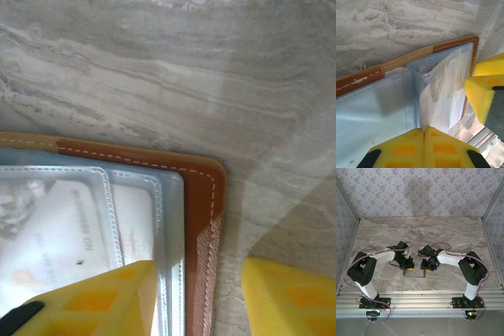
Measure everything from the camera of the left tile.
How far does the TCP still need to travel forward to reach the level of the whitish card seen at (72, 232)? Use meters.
0.007 m.
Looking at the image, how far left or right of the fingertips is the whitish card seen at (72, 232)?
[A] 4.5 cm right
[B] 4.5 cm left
B
